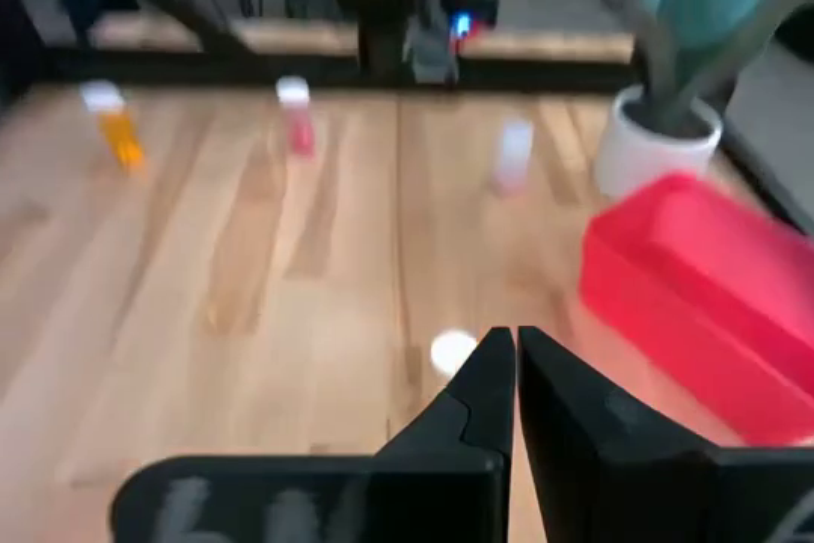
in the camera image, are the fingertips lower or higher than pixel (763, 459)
higher
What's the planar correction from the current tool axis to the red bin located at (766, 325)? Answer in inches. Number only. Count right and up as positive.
8.2, -4.5
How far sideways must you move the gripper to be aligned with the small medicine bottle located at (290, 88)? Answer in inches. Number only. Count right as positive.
-7.1
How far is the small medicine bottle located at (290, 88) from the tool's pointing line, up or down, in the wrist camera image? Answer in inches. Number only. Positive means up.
2.1
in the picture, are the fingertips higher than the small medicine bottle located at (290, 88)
no
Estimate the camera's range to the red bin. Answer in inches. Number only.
14.7
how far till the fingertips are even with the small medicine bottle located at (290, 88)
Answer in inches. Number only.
14.9
